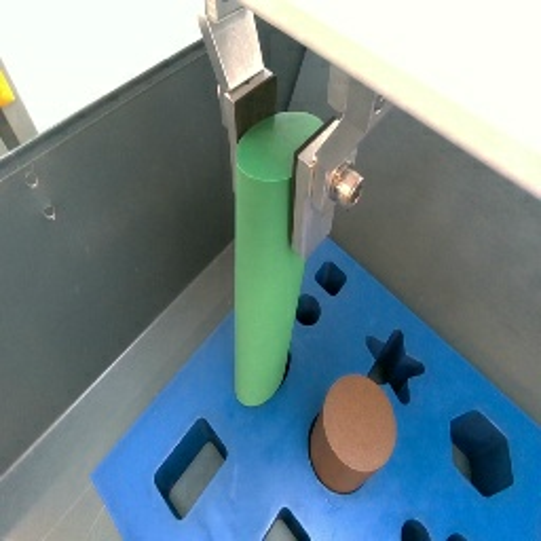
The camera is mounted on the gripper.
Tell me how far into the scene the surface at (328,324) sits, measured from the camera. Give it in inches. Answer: about 10.4 in
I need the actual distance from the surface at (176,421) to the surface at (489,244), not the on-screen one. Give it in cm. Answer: about 26.5 cm
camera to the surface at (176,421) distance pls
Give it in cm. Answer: about 22.7 cm
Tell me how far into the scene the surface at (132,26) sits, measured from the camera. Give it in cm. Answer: about 29.1 cm
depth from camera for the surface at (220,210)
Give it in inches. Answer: about 13.3 in
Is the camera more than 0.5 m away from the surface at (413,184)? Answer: no
